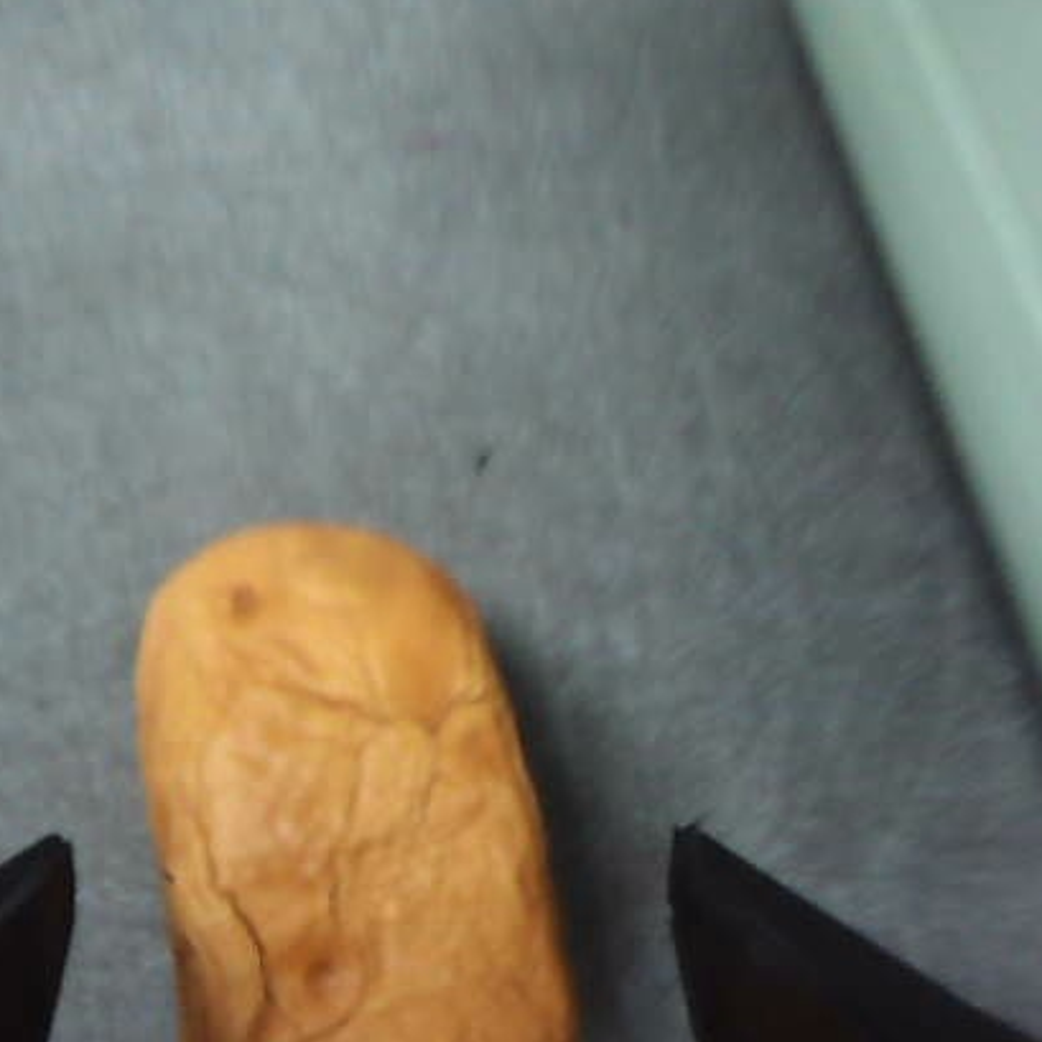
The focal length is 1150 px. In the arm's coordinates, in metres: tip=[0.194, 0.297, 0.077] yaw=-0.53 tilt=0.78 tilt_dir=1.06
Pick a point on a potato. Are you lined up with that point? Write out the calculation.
Potato: pixel (355, 867)
Going straight down, the gripper lands at: (379, 878)
Error right in the picture ≈ -0.003 m
Error up in the picture ≈ 0.002 m
Picture right, in the arm's axes = (cos(yaw), sin(yaw)) = (cos(-0.53), sin(-0.53)) = (0.863, -0.506)
Picture up, in the arm's axes = (-sin(yaw), cos(yaw)) = (0.506, 0.863)
Move = error right × picture right + error up × picture up = -0.003 × (0.863, -0.506) + 0.002 × (0.506, 0.863) = (-0.002, 0.003) m
New position = tip + move = (0.194, 0.297) + (-0.002, 0.003) = (0.192, 0.300) m
Distance to move = √((-0.002)² + 0.003²) = 0.004 m
Lined up (within 0.02 m)? 0.004 < 0.02, so yes
